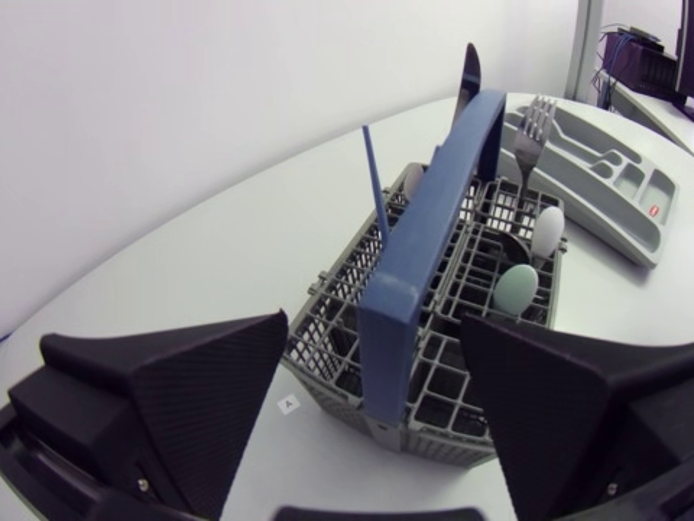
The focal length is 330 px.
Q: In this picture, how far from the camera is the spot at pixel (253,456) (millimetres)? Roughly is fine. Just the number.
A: 246
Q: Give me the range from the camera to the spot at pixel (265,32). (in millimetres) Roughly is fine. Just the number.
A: 408
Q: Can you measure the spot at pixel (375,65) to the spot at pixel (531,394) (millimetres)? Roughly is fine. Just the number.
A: 646
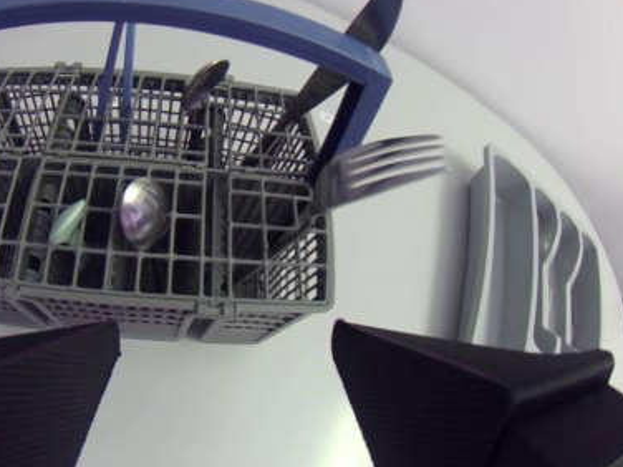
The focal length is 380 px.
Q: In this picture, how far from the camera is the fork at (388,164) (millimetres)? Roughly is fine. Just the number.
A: 138
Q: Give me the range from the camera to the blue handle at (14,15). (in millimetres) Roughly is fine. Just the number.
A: 78
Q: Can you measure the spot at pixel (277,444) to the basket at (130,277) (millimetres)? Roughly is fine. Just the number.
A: 179
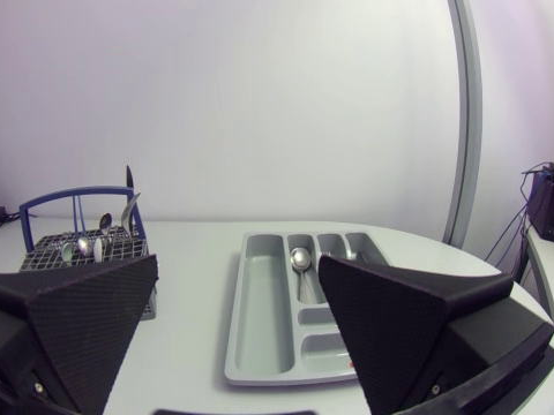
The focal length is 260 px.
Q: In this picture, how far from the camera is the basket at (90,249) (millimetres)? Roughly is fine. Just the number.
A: 324
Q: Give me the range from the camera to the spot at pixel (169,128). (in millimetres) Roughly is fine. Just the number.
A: 699
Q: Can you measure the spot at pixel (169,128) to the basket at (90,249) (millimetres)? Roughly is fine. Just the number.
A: 483
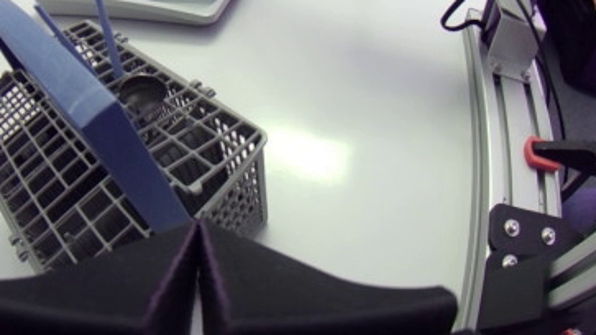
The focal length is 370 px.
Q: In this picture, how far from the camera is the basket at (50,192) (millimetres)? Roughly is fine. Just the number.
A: 184
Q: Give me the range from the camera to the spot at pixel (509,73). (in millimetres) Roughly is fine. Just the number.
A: 348
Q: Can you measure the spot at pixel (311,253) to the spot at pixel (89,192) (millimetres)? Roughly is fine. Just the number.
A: 179
